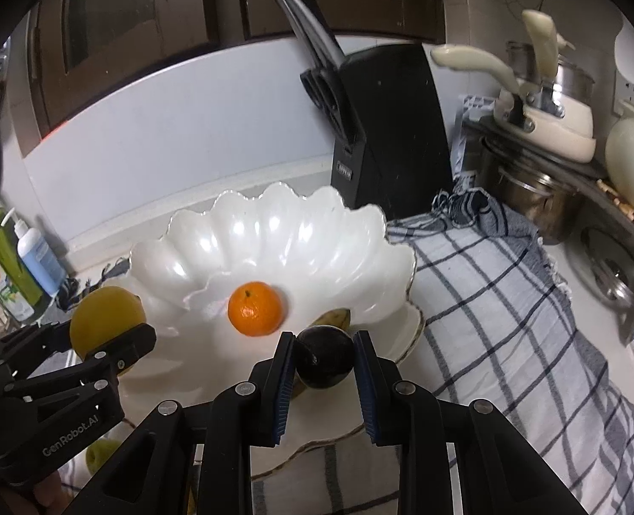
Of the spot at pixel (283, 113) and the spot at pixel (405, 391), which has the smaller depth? spot at pixel (405, 391)
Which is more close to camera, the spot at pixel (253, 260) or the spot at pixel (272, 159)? spot at pixel (253, 260)
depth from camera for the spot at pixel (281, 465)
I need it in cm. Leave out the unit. 9.5
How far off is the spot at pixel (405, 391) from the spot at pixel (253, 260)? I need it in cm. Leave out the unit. 24.4
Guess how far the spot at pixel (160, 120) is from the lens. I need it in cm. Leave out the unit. 27.4
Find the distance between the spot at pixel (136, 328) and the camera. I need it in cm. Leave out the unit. 12.6
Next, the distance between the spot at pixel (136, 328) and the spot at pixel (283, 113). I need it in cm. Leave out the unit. 31.7
